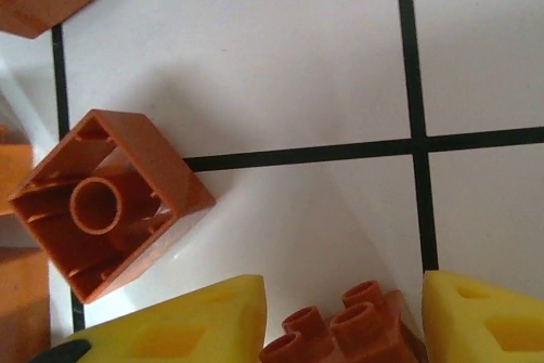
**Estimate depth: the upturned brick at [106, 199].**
approximately 10.6 cm

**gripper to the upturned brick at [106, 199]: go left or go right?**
left

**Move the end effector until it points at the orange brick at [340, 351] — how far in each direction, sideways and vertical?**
left: 0.1 cm; down: 0.1 cm

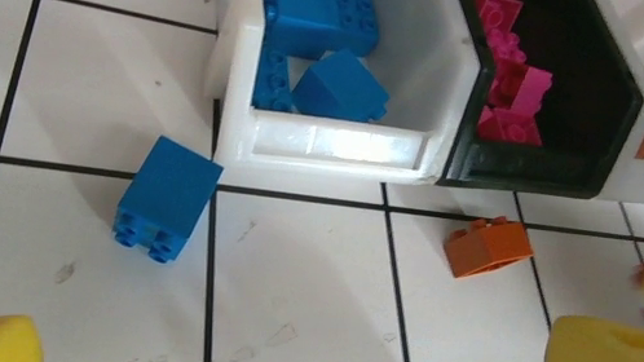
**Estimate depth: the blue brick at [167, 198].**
approximately 21.1 cm

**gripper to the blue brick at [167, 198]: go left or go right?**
left

